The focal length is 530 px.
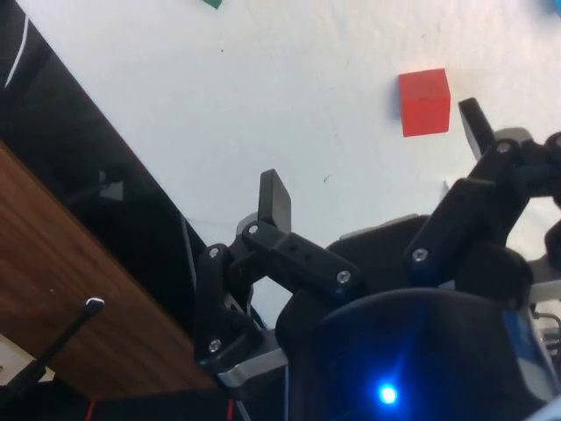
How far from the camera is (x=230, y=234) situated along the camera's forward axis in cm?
81.2

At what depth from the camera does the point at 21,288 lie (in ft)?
3.362

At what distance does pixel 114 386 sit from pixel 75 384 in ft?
0.319

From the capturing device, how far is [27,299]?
1053mm

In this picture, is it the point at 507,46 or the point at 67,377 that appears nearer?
the point at 507,46

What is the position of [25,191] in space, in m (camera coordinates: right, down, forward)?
(-0.391, -0.043, 0.819)

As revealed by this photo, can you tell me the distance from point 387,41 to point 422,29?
1.47 inches

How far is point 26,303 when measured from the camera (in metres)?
1.064

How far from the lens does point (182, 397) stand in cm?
127.8

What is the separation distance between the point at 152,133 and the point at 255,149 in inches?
5.19

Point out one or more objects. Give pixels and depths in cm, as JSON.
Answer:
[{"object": "red block", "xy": [423, 103], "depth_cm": 55.8}]

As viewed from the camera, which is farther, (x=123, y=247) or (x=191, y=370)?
(x=123, y=247)

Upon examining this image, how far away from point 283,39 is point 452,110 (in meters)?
0.214

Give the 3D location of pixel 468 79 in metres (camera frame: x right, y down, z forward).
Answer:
(0.205, -0.155, 0.591)

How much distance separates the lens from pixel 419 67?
0.584 m

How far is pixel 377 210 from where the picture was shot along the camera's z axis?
753 millimetres

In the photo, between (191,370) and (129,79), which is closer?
(129,79)

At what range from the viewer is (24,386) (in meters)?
0.904
